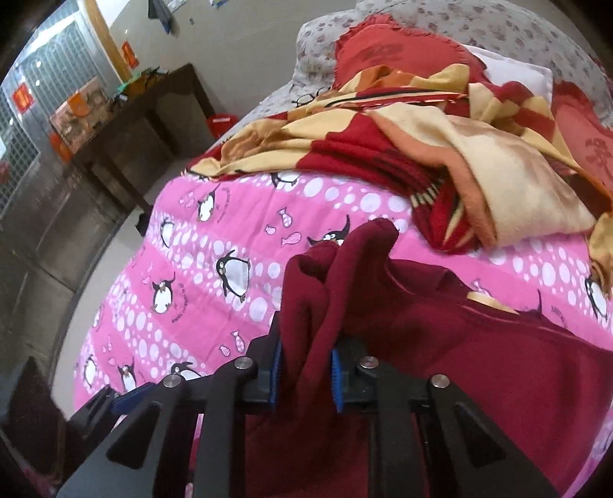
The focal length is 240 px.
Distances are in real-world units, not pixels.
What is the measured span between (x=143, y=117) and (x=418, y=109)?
7.761 ft

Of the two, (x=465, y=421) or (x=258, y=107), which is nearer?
(x=465, y=421)

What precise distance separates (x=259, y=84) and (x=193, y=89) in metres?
0.526

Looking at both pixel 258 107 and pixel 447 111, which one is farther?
pixel 258 107

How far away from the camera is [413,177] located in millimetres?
184

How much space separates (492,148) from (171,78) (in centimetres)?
165.7

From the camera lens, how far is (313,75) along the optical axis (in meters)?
0.615

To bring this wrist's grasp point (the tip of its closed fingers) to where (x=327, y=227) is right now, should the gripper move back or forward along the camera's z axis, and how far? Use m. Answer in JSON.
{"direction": "forward", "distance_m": 0.083}

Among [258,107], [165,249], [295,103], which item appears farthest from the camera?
[258,107]

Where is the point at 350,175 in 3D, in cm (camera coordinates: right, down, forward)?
(4.3, -8.2, 22.2)

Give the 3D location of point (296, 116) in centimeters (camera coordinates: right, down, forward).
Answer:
(-2.1, -27.6, 40.2)

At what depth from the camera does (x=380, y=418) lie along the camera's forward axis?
51mm

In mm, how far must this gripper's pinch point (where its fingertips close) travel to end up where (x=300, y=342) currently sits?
39

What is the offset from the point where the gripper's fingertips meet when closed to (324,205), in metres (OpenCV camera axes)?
(0.016, -0.086, 0.093)

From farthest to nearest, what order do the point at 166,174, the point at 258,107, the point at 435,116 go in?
the point at 166,174 > the point at 258,107 > the point at 435,116

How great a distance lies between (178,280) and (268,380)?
0.248 metres

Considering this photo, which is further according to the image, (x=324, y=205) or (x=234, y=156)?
(x=234, y=156)

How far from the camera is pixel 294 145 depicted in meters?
0.248

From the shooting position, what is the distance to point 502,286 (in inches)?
5.35

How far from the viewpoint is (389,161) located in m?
0.193

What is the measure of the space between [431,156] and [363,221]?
8.8 centimetres

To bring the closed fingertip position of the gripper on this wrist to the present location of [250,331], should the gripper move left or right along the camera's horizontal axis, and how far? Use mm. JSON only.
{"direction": "left", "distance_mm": 56}

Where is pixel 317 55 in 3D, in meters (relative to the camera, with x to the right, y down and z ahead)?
(0.031, -0.630, 0.532)

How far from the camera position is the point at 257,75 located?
1.001 meters

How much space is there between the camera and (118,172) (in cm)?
93.7

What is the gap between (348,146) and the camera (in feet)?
0.705

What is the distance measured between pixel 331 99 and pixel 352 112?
4.29 inches
